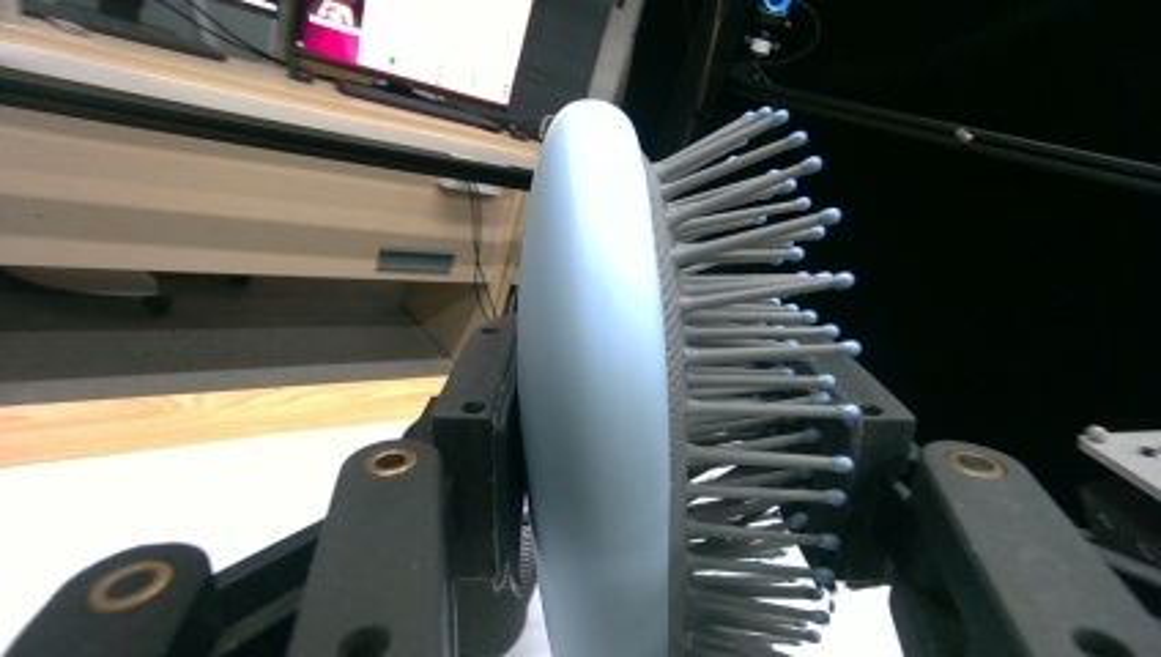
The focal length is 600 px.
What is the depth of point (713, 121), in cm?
148.4
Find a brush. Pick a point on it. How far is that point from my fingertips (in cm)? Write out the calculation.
Where the fingertips would meet: pixel (632, 367), depth ≈ 11.4 cm
Brush: pixel (672, 480), depth ≈ 7.0 cm
Ahead = object depth - fingertip depth = 7.0 - 11.4 = -4.4 cm
Right of the fingertips ≈ 0.1 cm
Down from the fingertips ≈ 1.0 cm
Straight-line distance = sqrt(ahead^2 + right^2 + down^2) = sqrt((-4.4)^2 + 0.1^2 + 1.0^2) = 4.5 cm
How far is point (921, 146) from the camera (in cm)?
114.7
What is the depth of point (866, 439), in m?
0.077
